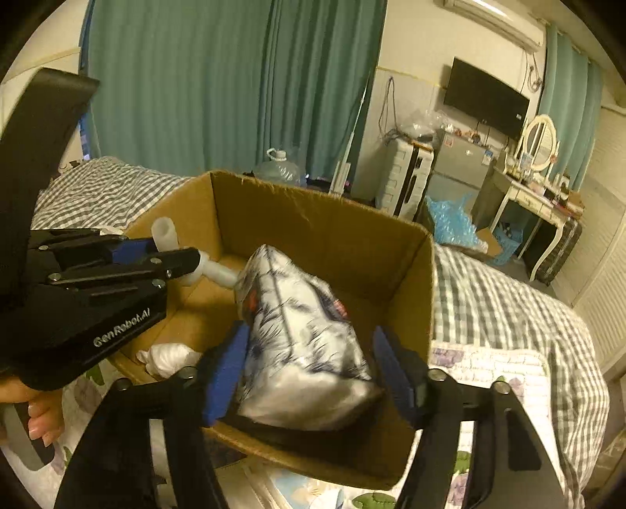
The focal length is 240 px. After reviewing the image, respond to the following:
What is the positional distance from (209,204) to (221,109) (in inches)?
60.03

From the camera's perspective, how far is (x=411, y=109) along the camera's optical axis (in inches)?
57.23

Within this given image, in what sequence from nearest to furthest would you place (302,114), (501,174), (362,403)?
(362,403) → (501,174) → (302,114)

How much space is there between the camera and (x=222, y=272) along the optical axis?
17.4 centimetres

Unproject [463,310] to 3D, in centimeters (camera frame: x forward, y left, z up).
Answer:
(26.4, -19.6, -6.1)

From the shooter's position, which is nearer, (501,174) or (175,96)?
(175,96)

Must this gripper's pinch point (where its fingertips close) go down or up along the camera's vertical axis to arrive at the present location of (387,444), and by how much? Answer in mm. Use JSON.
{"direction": "down", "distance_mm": 56}

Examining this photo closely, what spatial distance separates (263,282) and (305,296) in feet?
0.087

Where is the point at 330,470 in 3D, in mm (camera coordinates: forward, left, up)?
(73, -8, -87)

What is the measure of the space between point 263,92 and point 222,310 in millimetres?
2026

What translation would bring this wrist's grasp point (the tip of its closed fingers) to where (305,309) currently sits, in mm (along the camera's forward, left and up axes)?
(0, 4, 12)

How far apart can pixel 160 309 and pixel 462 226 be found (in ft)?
4.666

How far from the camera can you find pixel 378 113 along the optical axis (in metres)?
1.566

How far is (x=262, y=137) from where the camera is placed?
6.163 ft

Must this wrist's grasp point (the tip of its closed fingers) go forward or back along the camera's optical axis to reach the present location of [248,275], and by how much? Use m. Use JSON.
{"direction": "forward", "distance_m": 0.033}

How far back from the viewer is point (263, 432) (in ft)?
0.490

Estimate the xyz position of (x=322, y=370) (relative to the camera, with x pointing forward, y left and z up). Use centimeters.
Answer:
(10.0, -0.5, -4.8)

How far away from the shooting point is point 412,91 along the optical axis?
1366 mm

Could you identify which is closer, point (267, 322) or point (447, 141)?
point (267, 322)

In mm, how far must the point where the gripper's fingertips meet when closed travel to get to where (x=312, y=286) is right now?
34

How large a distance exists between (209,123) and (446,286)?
157.2cm

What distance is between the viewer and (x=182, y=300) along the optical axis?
0.226 meters

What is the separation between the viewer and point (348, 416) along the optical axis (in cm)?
11.2

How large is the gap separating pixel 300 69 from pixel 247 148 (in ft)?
2.694

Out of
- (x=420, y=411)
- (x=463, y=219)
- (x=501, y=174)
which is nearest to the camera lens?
(x=420, y=411)

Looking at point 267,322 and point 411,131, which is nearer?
point 267,322

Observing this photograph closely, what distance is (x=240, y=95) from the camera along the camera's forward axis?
55.46 inches
